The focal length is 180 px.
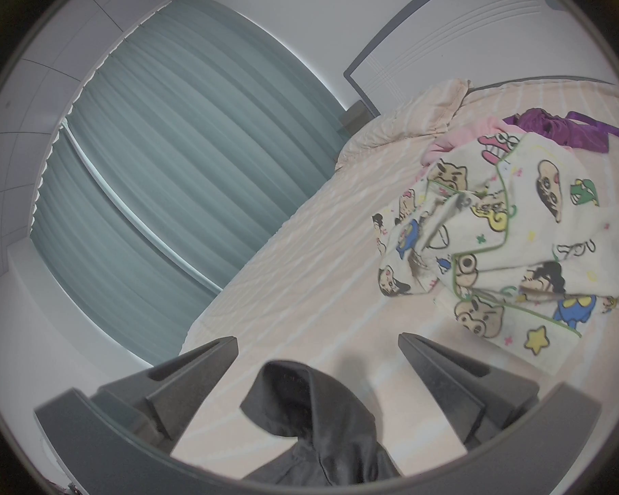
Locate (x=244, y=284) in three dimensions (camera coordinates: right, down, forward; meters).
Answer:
(-0.302, 0.168, 0.776)

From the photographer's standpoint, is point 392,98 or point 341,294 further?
point 392,98

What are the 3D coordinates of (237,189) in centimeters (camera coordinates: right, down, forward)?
(-52.9, -42.6, 120.6)

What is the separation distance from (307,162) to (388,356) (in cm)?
136.1

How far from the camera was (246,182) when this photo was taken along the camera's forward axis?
120.7cm

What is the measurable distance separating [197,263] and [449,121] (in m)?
1.709

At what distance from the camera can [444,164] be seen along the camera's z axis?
15.4cm

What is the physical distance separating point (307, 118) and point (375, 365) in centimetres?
152.3

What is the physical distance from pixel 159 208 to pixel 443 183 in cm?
161.4

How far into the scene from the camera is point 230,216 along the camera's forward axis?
1253 mm

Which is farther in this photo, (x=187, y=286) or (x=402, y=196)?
(x=187, y=286)

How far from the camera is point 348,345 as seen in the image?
212 mm

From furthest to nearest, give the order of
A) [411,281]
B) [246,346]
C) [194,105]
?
[194,105]
[246,346]
[411,281]

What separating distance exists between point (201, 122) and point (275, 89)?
59.4cm

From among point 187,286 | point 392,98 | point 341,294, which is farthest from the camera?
point 187,286

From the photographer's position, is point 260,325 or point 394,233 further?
point 260,325

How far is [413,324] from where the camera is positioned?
16.9 centimetres

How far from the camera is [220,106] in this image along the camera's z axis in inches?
38.76

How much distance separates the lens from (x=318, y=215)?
65.9 cm

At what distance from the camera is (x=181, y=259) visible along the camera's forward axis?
48.42 inches

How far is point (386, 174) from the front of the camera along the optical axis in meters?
0.472

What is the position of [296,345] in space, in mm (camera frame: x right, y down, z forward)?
(-22, 168, 277)

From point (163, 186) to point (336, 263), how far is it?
1.430 m
